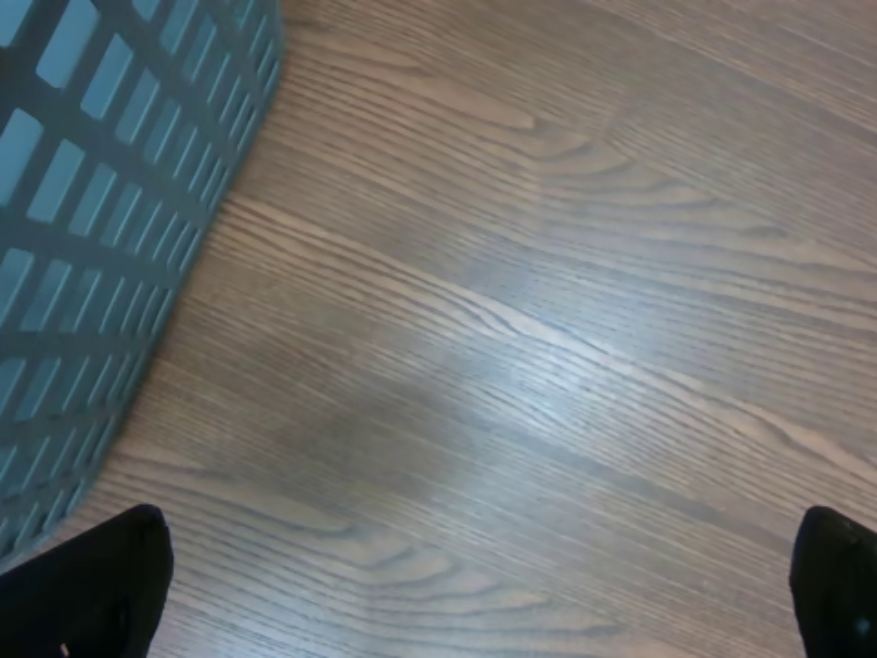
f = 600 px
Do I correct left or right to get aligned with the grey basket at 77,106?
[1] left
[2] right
1
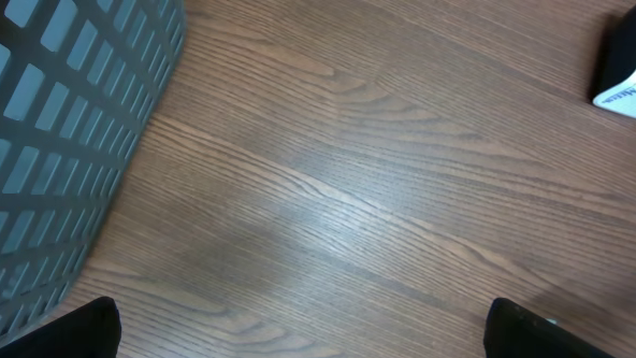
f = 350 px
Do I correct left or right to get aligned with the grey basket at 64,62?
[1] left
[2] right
1
